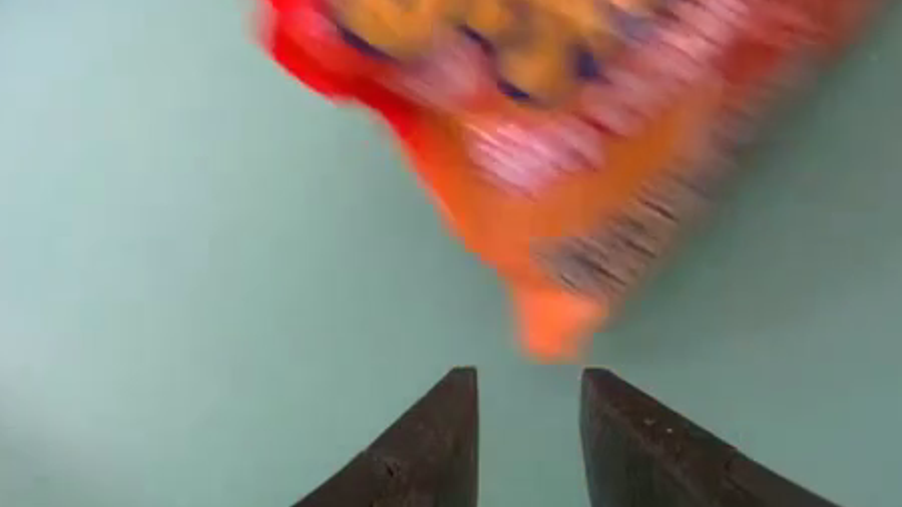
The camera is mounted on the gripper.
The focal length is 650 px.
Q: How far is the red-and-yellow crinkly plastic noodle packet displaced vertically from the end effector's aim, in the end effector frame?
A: Up 55 mm.
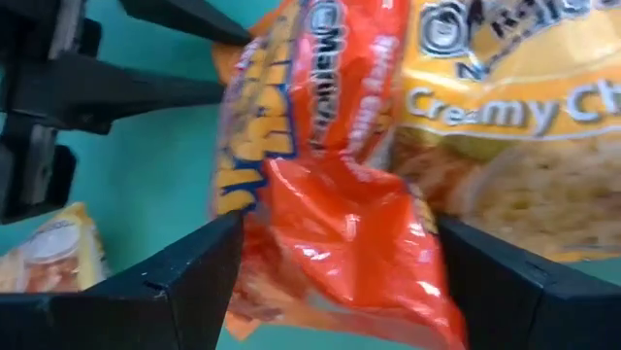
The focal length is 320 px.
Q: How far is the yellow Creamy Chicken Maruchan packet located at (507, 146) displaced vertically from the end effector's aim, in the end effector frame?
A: Up 32 mm.
